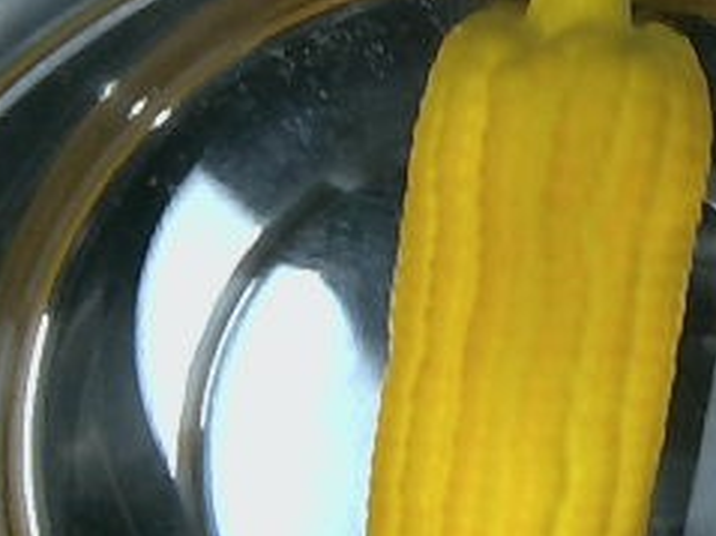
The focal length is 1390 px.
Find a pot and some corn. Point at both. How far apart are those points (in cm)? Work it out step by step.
Pot: pixel (4, 357), depth ≈ 24.1 cm
Corn: pixel (561, 136), depth ≈ 20.8 cm
Gap across the image ≈ 10.3 cm
Depth gap = 24.1 − 20.8 = 3.3 cm
Straight-line distance = √(gap across the image² + depth gap²) = √(10.3² + 3.3²) = 10.8 cm
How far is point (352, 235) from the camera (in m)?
0.27
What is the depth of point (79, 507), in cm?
25.9
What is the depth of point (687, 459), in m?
0.27
